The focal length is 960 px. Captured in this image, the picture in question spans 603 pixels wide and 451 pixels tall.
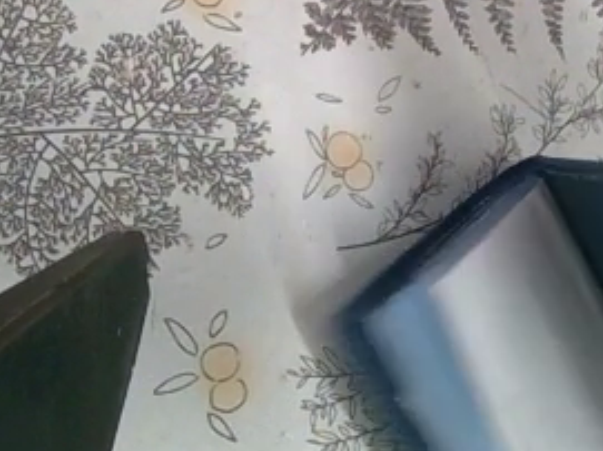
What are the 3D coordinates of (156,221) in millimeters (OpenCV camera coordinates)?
(-33, -2, 229)

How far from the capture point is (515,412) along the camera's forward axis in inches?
9.40

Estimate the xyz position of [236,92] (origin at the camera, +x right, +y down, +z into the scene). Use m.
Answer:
(-0.015, -0.033, 0.237)

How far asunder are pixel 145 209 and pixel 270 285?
35 millimetres

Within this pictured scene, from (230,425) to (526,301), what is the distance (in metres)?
0.08

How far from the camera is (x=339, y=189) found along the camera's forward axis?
24.6cm

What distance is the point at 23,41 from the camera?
21.9 cm

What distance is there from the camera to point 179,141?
0.758 ft

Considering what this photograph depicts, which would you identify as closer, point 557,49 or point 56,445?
point 56,445

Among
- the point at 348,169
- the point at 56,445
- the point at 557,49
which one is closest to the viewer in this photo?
the point at 56,445

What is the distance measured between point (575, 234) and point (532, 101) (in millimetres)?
45

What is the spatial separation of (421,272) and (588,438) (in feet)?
0.21

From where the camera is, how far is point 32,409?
10.9 cm

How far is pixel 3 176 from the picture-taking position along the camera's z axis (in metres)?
0.22

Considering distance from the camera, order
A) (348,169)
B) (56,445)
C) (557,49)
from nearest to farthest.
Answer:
(56,445), (348,169), (557,49)

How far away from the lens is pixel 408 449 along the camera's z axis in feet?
0.82

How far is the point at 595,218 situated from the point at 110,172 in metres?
0.12

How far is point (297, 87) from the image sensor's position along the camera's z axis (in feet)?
0.80

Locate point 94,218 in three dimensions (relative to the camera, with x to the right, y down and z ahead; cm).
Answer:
(-4.6, -0.2, 22.3)

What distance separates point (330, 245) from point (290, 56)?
0.161ft

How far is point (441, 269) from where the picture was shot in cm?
23.2

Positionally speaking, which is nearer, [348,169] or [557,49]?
[348,169]
